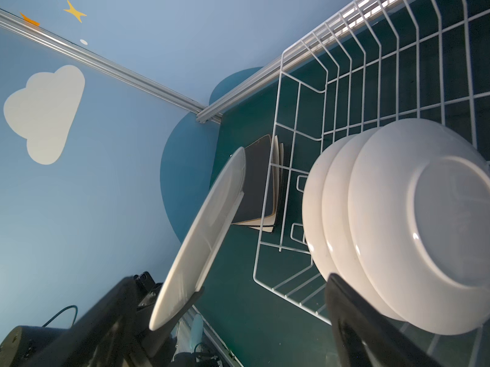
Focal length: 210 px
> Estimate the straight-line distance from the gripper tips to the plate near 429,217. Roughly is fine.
~20 cm
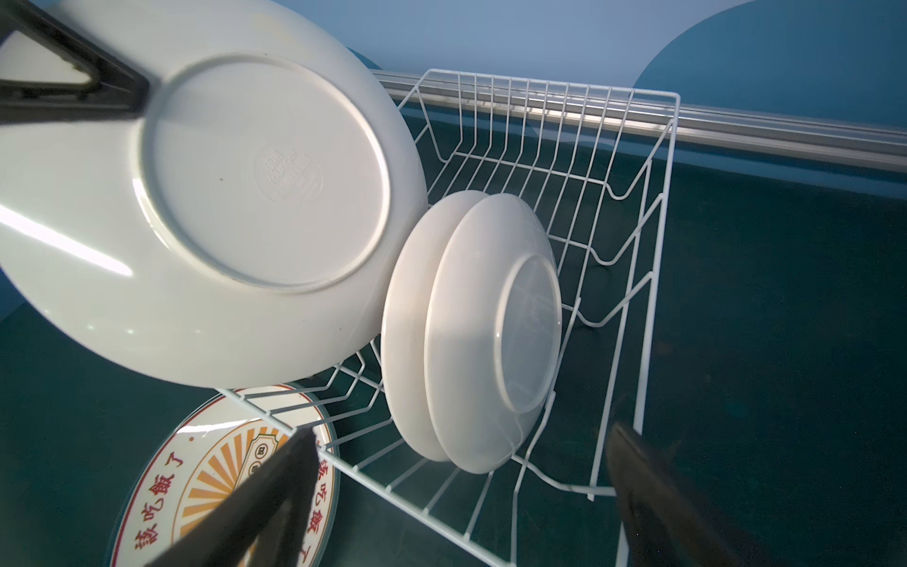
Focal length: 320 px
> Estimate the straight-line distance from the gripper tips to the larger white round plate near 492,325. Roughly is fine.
~11 cm
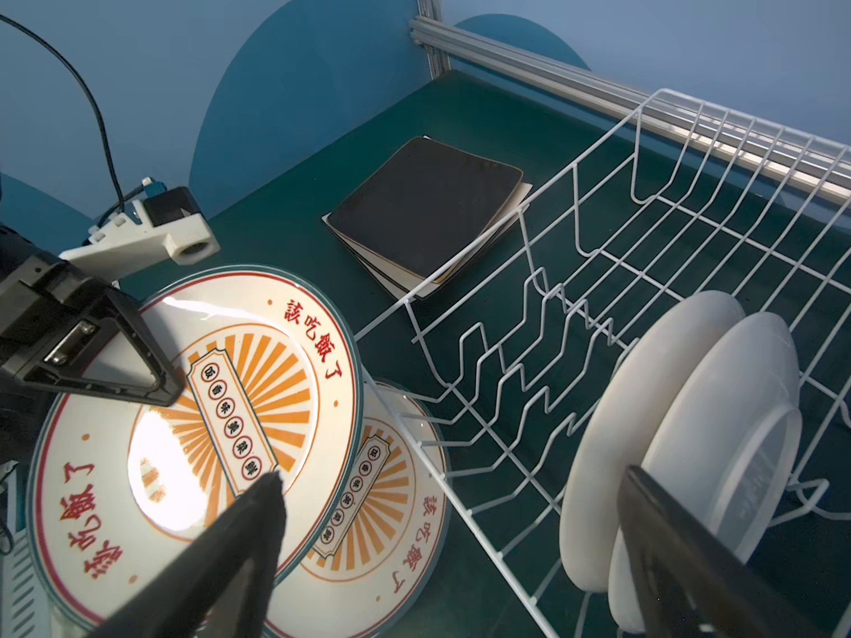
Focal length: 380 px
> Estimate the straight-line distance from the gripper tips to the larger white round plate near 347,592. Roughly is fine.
~28 cm
